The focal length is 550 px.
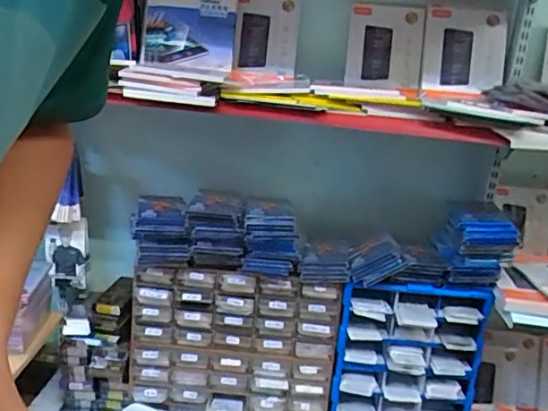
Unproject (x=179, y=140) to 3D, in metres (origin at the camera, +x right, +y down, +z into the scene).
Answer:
(-0.303, -0.209, 1.743)

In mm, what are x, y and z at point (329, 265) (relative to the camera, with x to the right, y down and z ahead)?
(140, 153, 1389)

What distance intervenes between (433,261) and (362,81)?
508 mm

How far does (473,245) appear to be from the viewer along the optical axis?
1352 millimetres

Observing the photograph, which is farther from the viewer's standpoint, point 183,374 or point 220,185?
point 220,185

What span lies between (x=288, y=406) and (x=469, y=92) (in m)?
0.950

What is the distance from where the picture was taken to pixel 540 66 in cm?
149.0

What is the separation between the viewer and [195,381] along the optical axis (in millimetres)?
1449

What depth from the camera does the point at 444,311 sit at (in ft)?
4.561

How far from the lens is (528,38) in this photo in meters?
1.477

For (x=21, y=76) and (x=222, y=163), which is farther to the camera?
(x=222, y=163)

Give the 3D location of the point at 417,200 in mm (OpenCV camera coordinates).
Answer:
(382, -14, 1456)

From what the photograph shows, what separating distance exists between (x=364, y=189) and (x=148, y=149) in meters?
0.716

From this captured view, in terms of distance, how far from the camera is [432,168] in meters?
1.454

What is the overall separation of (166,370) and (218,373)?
0.464ft

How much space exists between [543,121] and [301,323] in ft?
2.431

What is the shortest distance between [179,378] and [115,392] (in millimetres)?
182

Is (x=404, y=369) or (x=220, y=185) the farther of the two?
(x=220, y=185)

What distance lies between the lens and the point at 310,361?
1.428 meters

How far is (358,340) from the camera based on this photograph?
1.405m

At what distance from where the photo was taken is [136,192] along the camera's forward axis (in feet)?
5.683

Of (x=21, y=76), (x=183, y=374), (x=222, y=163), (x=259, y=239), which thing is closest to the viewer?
(x=21, y=76)

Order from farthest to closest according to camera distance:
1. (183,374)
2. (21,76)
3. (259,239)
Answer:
(183,374) > (259,239) > (21,76)
